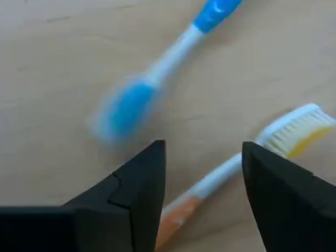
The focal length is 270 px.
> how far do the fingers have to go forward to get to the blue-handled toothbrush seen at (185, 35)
3.2cm
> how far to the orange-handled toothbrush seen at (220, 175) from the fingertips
1.6cm
